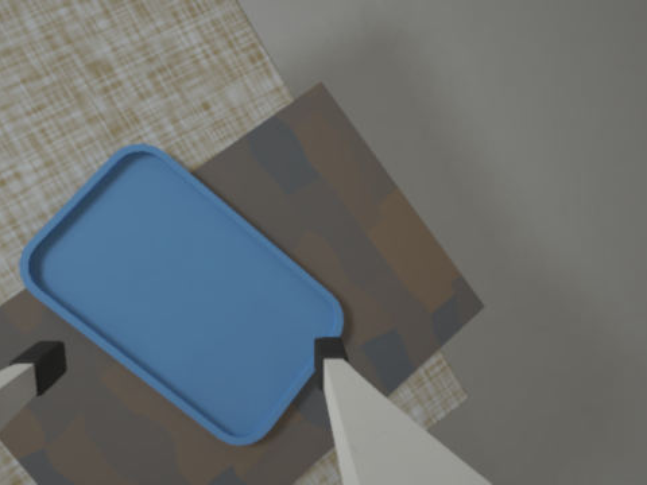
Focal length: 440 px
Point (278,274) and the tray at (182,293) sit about 3.4 in from each other.
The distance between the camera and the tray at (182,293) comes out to 14.9 in.
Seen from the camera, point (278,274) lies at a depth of 15.8 in.
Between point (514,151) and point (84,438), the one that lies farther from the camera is point (514,151).
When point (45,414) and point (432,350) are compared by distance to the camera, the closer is point (45,414).
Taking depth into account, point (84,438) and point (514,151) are 58.2 in apart.
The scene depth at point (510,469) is 55.5 in.
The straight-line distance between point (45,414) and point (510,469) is 57.0 in.
